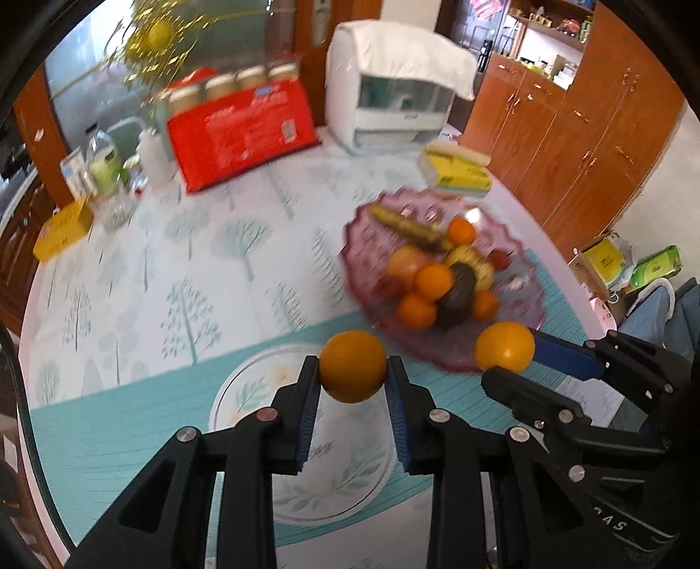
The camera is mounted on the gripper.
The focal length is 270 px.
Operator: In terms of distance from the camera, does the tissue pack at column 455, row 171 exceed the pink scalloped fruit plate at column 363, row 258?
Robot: Yes
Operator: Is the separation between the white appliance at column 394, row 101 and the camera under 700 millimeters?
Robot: Yes
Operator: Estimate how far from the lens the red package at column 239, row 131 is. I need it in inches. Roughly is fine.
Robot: Roughly 15 inches.
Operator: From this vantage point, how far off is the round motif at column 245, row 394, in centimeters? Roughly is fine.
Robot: The camera is 26 centimeters from the round motif at column 245, row 394.
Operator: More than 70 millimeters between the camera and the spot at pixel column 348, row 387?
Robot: Yes
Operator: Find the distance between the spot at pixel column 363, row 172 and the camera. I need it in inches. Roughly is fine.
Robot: It's roughly 19 inches from the lens.
